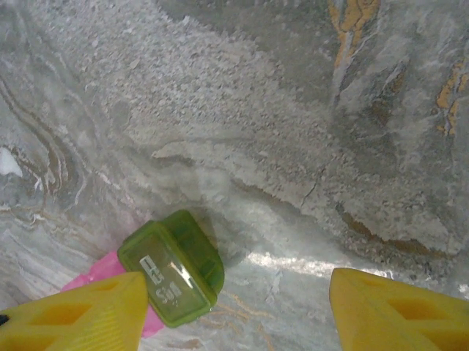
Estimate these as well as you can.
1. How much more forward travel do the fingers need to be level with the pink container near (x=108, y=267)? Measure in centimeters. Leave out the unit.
2.7
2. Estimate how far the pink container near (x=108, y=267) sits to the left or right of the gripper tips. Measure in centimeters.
5.7 left
